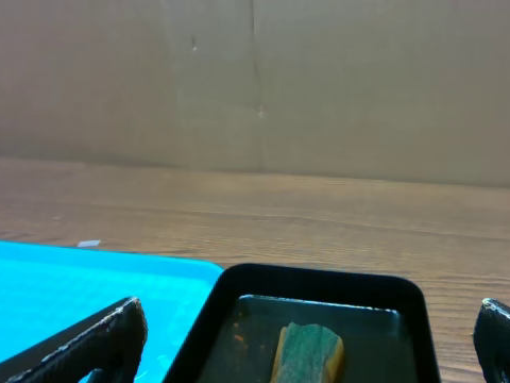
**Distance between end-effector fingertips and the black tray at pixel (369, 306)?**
0.26m

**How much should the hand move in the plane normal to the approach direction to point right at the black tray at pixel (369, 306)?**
right: 0.06m, then down: 0.17m

